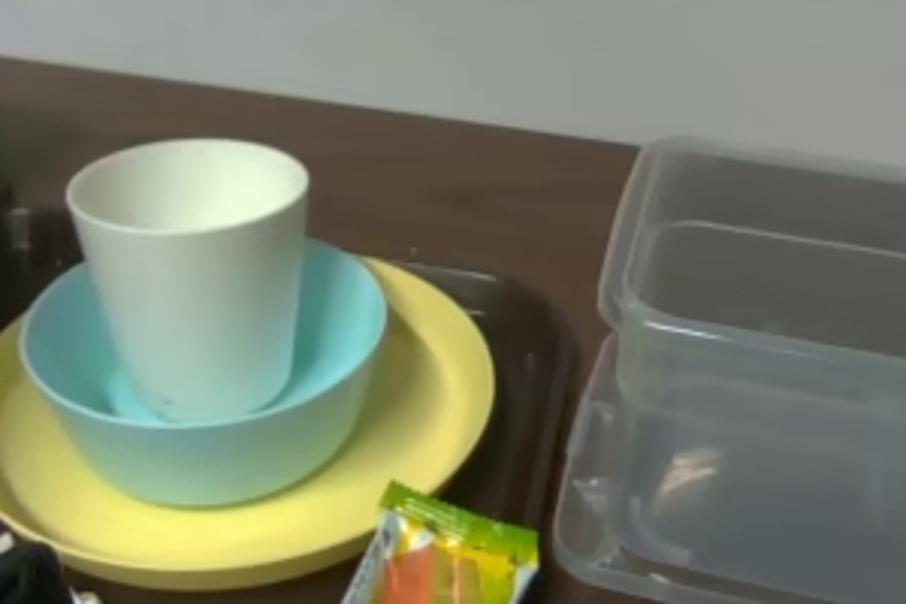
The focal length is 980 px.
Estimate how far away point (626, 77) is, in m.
0.59
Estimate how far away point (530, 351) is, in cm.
41.1
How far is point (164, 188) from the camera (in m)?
0.34
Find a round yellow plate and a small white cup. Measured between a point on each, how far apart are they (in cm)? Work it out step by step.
Round yellow plate: pixel (246, 545), depth ≈ 30.6 cm
Small white cup: pixel (224, 315), depth ≈ 30.2 cm
Offset across the image ≈ 7.2 cm
Depth offset = 30.6 − 30.2 = 0.4 cm
Straight-line distance = √(offset across the image² + depth offset²) = √(7.2² + 0.4²) = 7.2 cm
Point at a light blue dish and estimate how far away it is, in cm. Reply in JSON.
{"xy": [231, 463], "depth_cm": 29.9}
